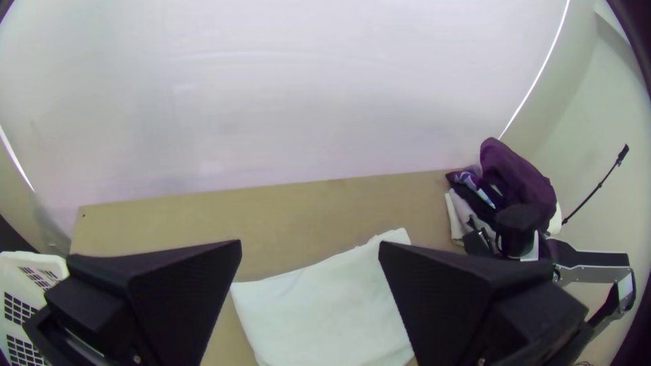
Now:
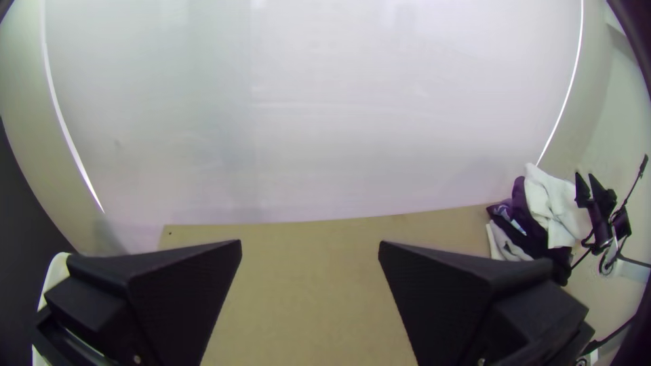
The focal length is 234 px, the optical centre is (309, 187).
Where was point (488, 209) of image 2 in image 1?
[448, 175]
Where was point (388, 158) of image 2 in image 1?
[325, 112]
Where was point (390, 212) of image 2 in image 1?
[331, 176]
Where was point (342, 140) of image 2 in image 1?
[264, 91]
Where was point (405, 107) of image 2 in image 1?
[346, 50]
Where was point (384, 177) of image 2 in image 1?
[321, 135]
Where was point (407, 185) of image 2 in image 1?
[351, 145]
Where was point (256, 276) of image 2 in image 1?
hidden
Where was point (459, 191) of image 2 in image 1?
[414, 154]
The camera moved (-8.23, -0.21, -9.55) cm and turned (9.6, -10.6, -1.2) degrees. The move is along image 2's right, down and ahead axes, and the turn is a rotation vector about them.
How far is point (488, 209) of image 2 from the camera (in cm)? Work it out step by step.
Match in image 1: (448, 175)
Lens distortion: too large to triangulate
Depth ≈ 60.6 cm
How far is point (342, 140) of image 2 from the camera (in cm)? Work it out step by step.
Match in image 1: (264, 91)
Lens distortion: too large to triangulate
Depth ≈ 56.0 cm
